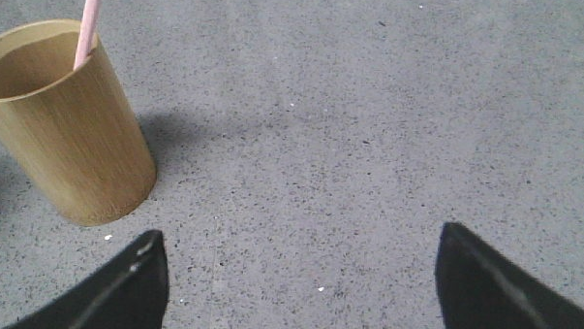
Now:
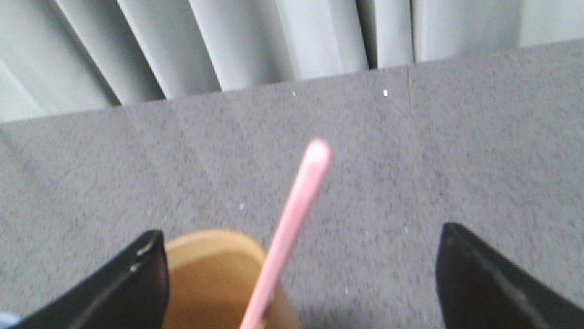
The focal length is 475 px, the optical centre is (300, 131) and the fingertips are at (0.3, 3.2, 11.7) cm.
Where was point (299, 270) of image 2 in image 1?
[132, 94]
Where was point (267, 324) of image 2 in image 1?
[92, 57]
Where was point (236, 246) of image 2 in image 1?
[70, 29]
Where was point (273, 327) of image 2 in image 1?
[96, 61]
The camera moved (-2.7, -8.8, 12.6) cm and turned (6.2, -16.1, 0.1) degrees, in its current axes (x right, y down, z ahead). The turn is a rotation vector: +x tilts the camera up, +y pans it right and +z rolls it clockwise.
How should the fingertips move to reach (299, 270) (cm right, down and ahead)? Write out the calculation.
Same point in image 1: (132, 94)
Lens distortion: small
Without the rotation = (132, 94) rotated by (-6.2, 16.1, -0.1) degrees = (272, 147)
Parallax in y = 147 - 270 = -123 px
Pixels from centre = 147 - 131 = 16 px
Depth = (focal length × move down - pixels from centre × move ahead) / parallax = (475 × (-8.8) - 16 × 12.6) / (-123) = (-4180 - 201.6) / (-123) = -4381.6 / (-123) = 35.6 cm
Right of the camera = (x - centre x) × depth / focal length = (299 - 300) × 35.6 / 475 = -0.1 cm
Down from the camera = (y - centre y) × depth / focal length = (270 - 131) × 35.6 / 475 = 10.4 cm
Offset = (right, down, depth) - fingertips = (-0.1, 10.4, 35.6) - (0.3, 3.2, 11.7) = (-0.4, 7.2, 23.9) cm
Between the fingers? no
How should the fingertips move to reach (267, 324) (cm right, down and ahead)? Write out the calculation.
Same point in image 1: (92, 57)
Lens distortion: small
Without the rotation = (92, 57) rotated by (-6.2, 16.1, -0.1) degrees = (238, 113)
Parallax in y = 113 - 324 = -211 px
Pixels from centre = 113 - 131 = -18 px
Depth = (focal length × move down - pixels from centre × move ahead) / parallax = (475 × (-8.8) - (-18) × 12.6) / (-211) = (-4180 - (-226.8)) / (-211) = -3953.2 / (-211) = 18.7 cm
Right of the camera = (x - centre x) × depth / focal length = (267 - 300) × 18.7 / 475 = -1.3 cm
Down from the camera = (y - centre y) × depth / focal length = (324 - 131) × 18.7 / 475 = 7.6 cm
Offset = (right, down, depth) - fingertips = (-1.3, 7.6, 18.7) - (0.3, 3.2, 11.7) = (-1.6, 4.4, 7.0) cm
Between the fingers? no
